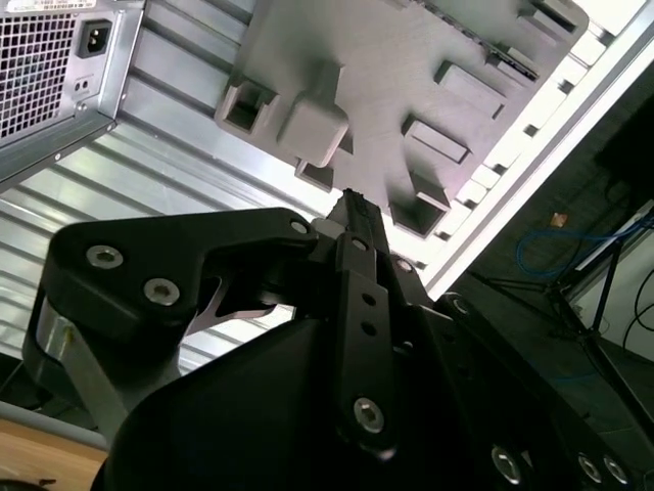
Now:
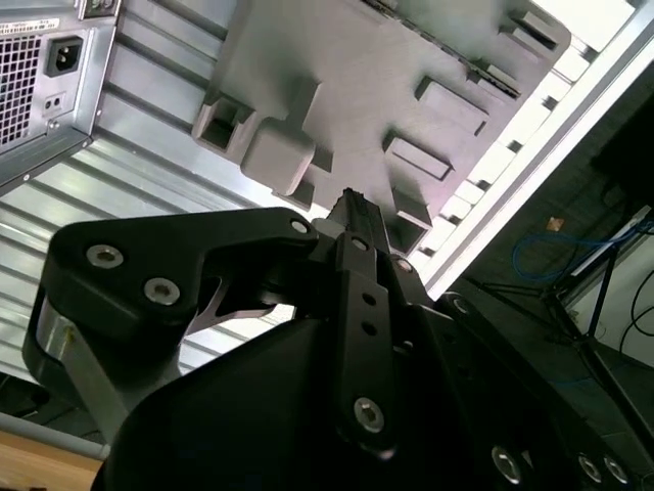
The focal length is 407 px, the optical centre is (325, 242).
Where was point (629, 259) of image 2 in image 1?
[634, 253]
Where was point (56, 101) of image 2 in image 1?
[84, 84]
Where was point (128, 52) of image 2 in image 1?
[154, 36]
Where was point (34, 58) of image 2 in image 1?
[68, 39]
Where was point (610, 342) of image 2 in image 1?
[613, 337]
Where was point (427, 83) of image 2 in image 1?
[447, 66]
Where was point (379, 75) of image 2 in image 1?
[400, 58]
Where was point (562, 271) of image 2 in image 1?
[566, 266]
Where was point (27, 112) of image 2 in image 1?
[59, 92]
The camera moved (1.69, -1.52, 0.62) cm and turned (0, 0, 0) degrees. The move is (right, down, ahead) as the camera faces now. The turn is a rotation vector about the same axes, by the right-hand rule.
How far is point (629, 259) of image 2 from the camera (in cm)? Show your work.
Match in image 1: (634, 253)
Lens distortion: small
Corrected for the turn = (634, 253) rotated by (0, 0, 0) degrees = (634, 253)
Parallax in y = 253 - 259 = -6 px, too small to triangulate
Depth ≈ 118.8 cm
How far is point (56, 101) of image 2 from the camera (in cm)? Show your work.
Match in image 1: (84, 84)
Lens distortion: small
Corrected for the turn = (84, 84) rotated by (0, 0, 0) degrees = (84, 84)
Parallax in x = 84 - 56 = 28 px
Pixels from centre = 84 - 325 = -241 px
Depth = (focal length * move right - pixels from centre * move ahead) / parallax = (407 * 1.69 - (-241) * 0.62) / 28 = (687.83 - (-149.42)) / 28 = 837.25 / 28 = 29.9 cm
